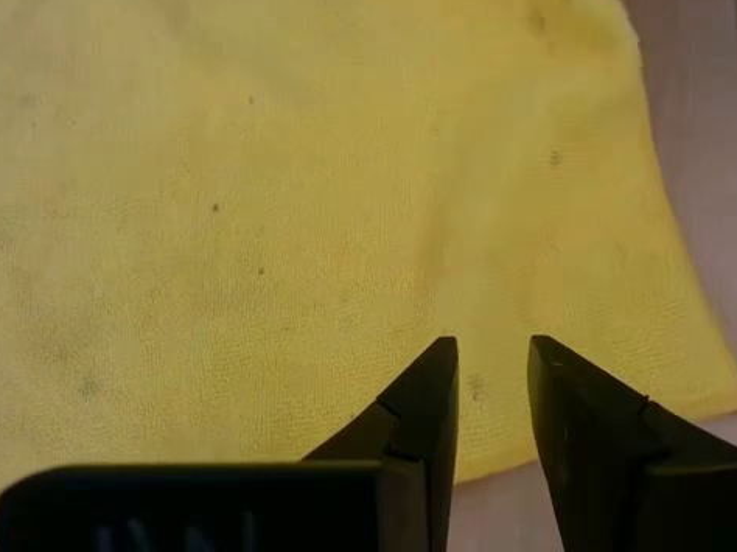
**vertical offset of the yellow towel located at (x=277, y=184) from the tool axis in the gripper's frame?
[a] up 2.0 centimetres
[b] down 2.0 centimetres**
a

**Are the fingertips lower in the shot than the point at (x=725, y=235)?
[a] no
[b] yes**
b

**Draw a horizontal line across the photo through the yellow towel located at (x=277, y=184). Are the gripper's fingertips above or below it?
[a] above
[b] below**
b

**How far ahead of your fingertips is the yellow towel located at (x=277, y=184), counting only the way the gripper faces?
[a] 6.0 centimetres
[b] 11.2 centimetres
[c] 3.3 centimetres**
b

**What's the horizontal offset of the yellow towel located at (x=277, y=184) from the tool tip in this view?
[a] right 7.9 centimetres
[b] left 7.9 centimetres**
b

